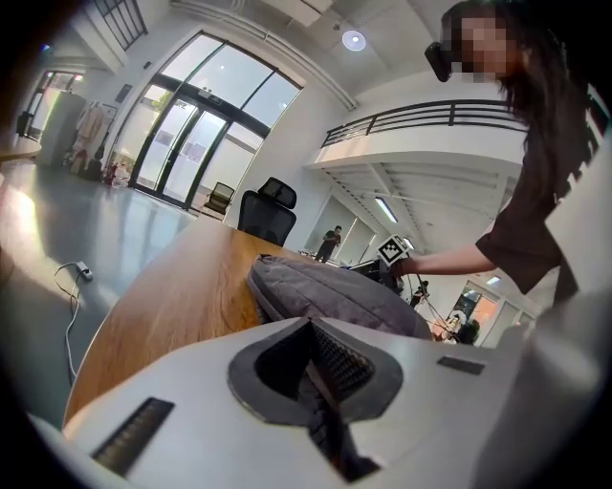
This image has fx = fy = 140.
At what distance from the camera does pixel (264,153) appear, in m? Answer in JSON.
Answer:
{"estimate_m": 3.04}
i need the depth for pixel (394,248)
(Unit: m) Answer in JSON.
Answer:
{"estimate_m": 0.37}
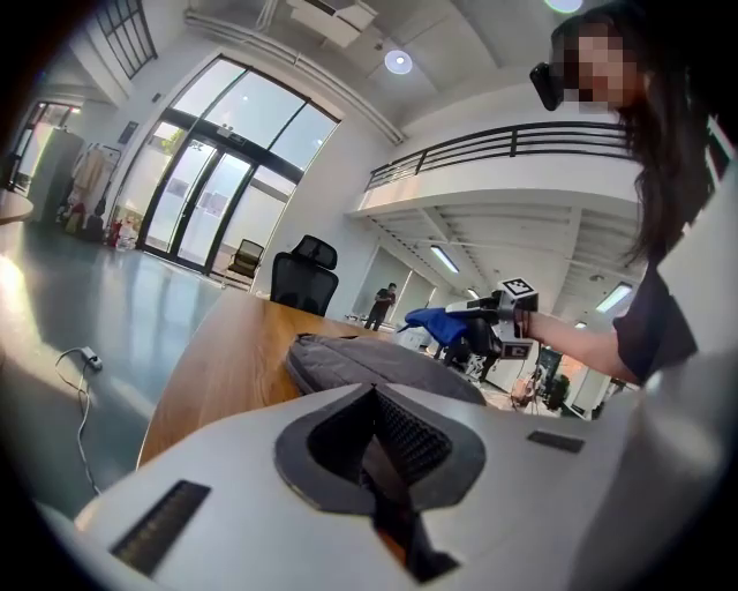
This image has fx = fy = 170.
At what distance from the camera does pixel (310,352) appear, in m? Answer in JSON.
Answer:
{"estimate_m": 0.31}
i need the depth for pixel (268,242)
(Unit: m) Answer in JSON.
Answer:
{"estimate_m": 3.09}
